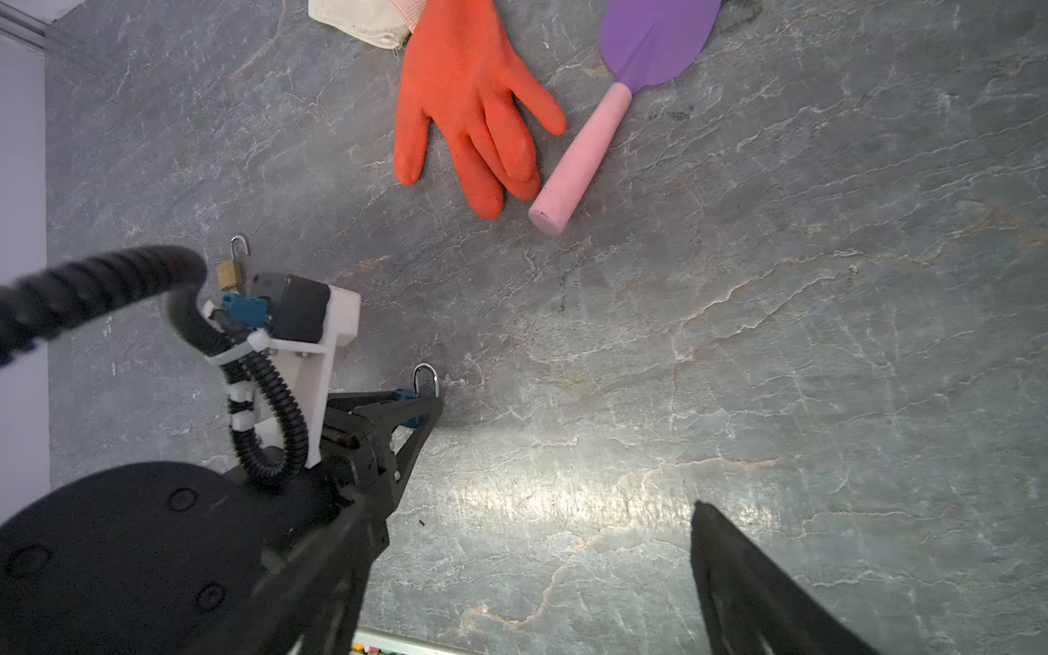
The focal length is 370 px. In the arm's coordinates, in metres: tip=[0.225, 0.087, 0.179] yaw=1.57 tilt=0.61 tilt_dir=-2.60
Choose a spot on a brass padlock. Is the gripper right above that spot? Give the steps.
Brass padlock: at (231, 269)
Going straight down, the gripper lands at: (609, 405)
Error right in the image ≈ -0.379 m
Error up in the image ≈ 0.108 m
Image right, in the arm's axes = (cos(yaw), sin(yaw)) = (cos(1.57), sin(1.57)) = (0.001, 1.000)
Image up, in the arm's axes = (-sin(yaw), cos(yaw)) = (-1.000, 0.001)
Move = error right · image right + error up · image up = -0.379 · (0.001, 1.000) + 0.108 · (-1.000, 0.001) = (-0.108, -0.379) m
New position = tip + move = (0.225, 0.087) + (-0.108, -0.379) = (0.117, -0.292) m
Distance to move = √((-0.108)² + (-0.379)²) = 0.394 m
Lined up (within 0.02 m)? 0.394 ≥ 0.02, so no
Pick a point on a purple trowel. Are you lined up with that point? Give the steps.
Purple trowel: at (653, 33)
Going straight down, the gripper lands at: (609, 405)
Error right in the image ≈ 0.033 m
Error up in the image ≈ 0.231 m
Image right, in the arm's axes = (cos(yaw), sin(yaw)) = (cos(1.57), sin(1.57)) = (0.001, 1.000)
Image up, in the arm's axes = (-sin(yaw), cos(yaw)) = (-1.000, 0.001)
Move = error right · image right + error up · image up = 0.033 · (0.001, 1.000) + 0.231 · (-1.000, 0.001) = (-0.231, 0.033) m
New position = tip + move = (0.225, 0.087) + (-0.231, 0.033) = (-0.006, 0.120) m
Distance to move = √((-0.231)² + 0.033²) = 0.233 m
Lined up (within 0.02 m)? 0.233 ≥ 0.02, so no
